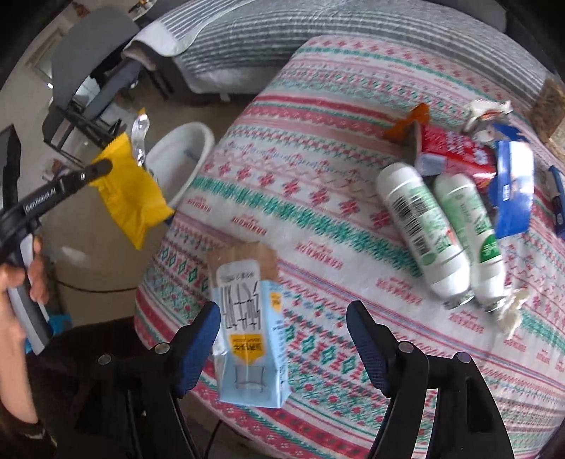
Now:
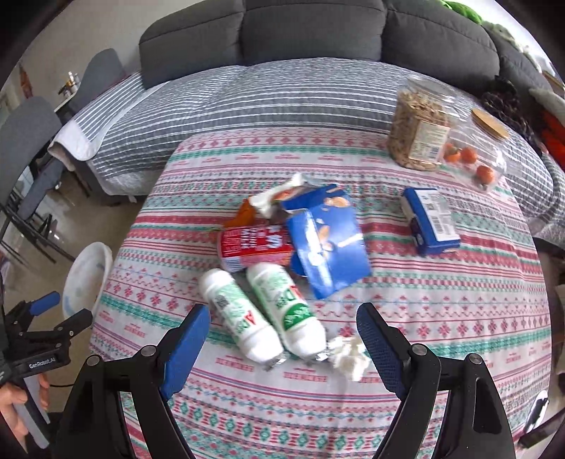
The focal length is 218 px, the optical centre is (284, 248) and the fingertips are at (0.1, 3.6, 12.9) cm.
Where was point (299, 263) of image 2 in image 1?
[496, 191]
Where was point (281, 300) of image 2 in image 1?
[480, 225]
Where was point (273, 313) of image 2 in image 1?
[470, 238]
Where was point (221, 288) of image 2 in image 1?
[416, 189]
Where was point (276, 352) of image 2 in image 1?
[467, 286]
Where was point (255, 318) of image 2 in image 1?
[453, 237]
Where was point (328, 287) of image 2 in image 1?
[507, 229]
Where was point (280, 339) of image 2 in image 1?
[469, 271]
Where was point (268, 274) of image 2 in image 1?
[469, 190]
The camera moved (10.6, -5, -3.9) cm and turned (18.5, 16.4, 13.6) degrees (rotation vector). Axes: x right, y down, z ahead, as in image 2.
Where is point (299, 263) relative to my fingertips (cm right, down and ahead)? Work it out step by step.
Same point in image 1: (496, 191)
Lens distortion: too large to triangulate
Estimated depth ~ 20.0 cm
Right of the camera = (x - centre x) * depth / focal length = (299 - 284) * 20.0 / 218 = 1.4 cm
Down from the camera = (y - centre y) * depth / focal length = (263 - 248) * 20.0 / 218 = 1.4 cm
Offset = (right, down, depth) - fingertips = (1.4, 1.4, 20.0) - (0.1, 3.6, 12.9) = (1.3, -2.2, 7.1) cm
Between the fingers? no
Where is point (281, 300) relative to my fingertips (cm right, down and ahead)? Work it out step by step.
Same point in image 1: (480, 225)
Lens distortion: too large to triangulate
Estimated depth ~ 18.8 cm
Right of the camera = (x - centre x) * depth / focal length = (281 - 284) * 18.8 / 218 = -0.3 cm
Down from the camera = (y - centre y) * depth / focal length = (300 - 248) * 18.8 / 218 = 4.5 cm
Offset = (right, down, depth) - fingertips = (-0.3, 4.5, 18.8) - (0.1, 3.6, 12.9) = (-0.4, 0.9, 5.9) cm
Between the fingers? no
